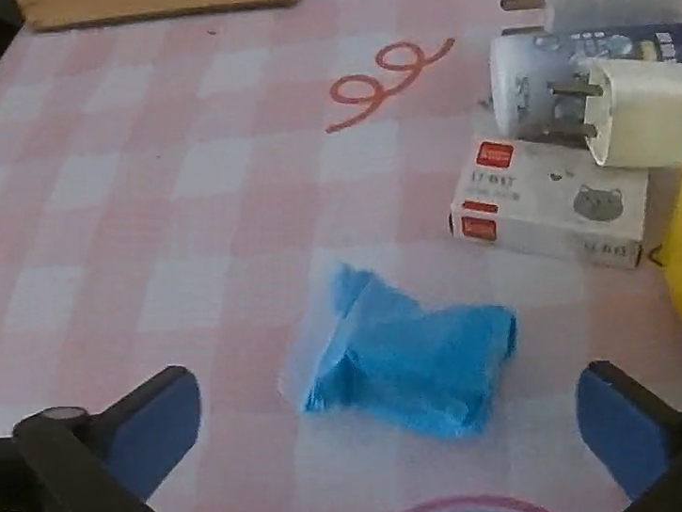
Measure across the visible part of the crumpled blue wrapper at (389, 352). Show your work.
True size ≈ 4.3 cm
Endpoints: (326, 338), (500, 377)
Size in pixels = √((500 − 326)² + (377 − 338)²) = 178 px
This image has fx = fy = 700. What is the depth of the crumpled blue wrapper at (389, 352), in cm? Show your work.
Depth = focal length × true size / size in pixels = 700 × 4.3 / 178 = 16.9 cm
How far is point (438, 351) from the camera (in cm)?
16.1
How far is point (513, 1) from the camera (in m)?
0.280
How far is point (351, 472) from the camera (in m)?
0.166
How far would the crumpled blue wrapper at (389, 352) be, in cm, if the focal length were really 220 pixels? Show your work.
Depth = focal length × true size / size in pixels = 220 × 4.3 / 178 = 5.3 cm
